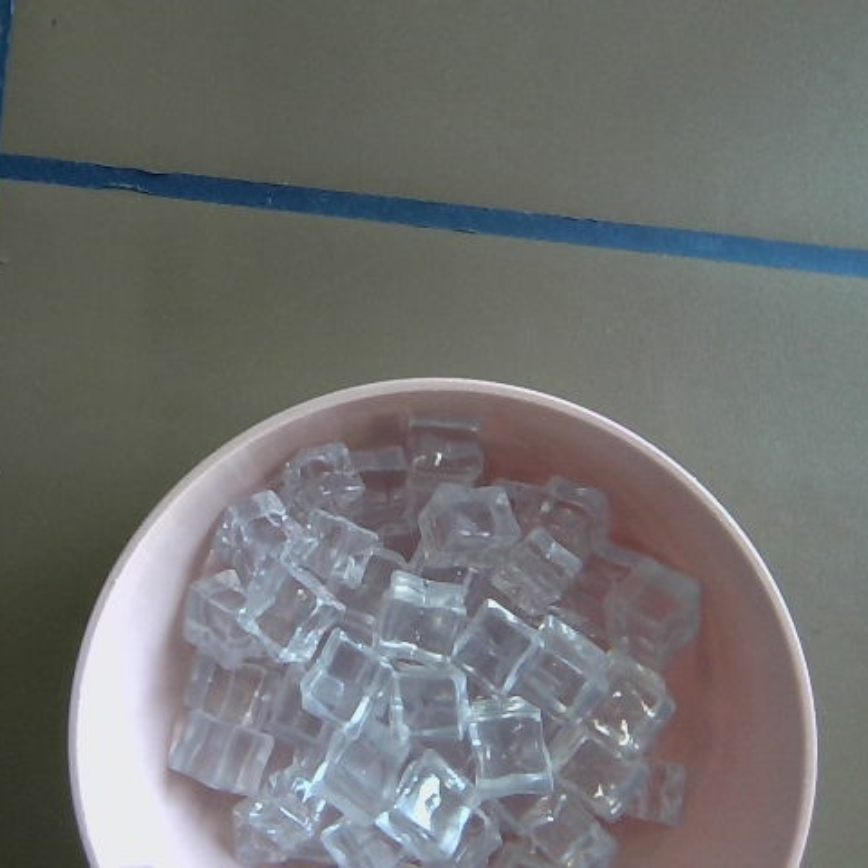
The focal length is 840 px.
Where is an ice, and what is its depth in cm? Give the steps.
Pixel: (507, 740)
Opposite edges: (503, 699), (515, 792)
Size in the image = √((515 - 503)² + (792 - 699)²) = 94 px
True size ≈ 2.9 cm
Distance = focal length · true size / size in the image = 840 · 2.9 / 94 = 25.9 cm
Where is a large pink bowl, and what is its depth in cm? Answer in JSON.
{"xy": [740, 731], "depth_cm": 24.9}
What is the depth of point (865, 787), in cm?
31.8
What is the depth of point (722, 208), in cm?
31.7
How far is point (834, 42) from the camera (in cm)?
31.5
